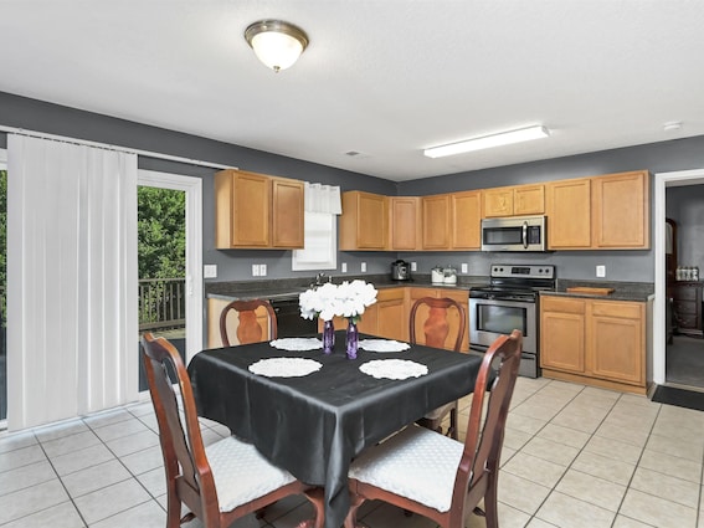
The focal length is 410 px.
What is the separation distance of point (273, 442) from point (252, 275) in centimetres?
302

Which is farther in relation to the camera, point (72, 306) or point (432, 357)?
point (72, 306)

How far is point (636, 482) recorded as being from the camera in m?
2.34

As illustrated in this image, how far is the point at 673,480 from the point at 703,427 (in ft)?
3.49

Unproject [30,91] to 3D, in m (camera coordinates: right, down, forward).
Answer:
(-2.27, -1.22, 2.91)

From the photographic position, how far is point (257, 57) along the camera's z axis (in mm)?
2369

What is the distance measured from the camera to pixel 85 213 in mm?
3249

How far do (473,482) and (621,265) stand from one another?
387 centimetres

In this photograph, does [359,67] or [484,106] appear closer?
[359,67]

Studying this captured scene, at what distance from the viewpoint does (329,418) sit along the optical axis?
1.43 m

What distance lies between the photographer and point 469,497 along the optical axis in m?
1.50

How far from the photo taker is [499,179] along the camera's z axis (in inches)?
207

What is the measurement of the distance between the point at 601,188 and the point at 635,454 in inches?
105

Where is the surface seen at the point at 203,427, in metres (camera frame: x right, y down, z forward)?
(-1.15, 1.26, 3.16)

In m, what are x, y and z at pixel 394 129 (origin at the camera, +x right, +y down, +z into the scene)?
(0.39, -1.24, 3.77)

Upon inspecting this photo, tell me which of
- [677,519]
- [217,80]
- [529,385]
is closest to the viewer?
[677,519]

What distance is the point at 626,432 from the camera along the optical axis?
300 centimetres

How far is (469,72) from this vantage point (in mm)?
2590

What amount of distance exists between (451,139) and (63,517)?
4.05m

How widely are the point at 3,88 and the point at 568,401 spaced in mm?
5096

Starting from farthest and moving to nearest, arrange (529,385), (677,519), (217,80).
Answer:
(529,385) > (217,80) > (677,519)

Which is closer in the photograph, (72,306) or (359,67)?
(359,67)

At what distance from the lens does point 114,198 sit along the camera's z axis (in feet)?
11.1
